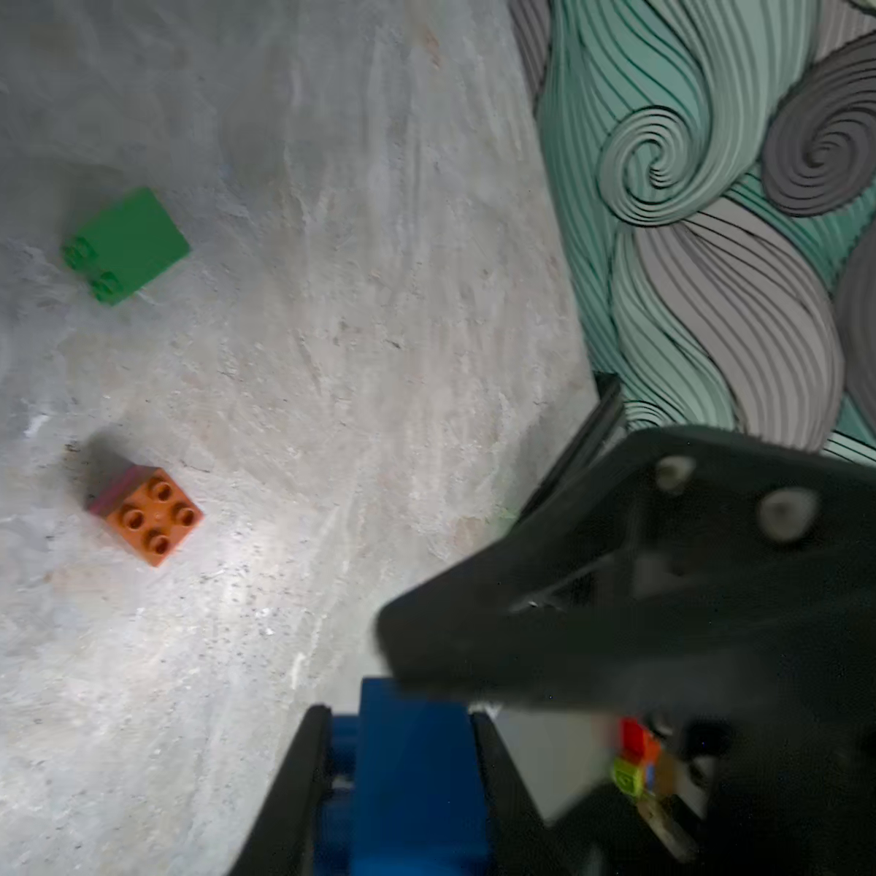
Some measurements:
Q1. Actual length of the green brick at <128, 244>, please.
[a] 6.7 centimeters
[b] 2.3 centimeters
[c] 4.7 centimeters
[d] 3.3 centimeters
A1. c

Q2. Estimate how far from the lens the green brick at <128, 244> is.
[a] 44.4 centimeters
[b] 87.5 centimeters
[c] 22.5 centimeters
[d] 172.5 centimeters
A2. c

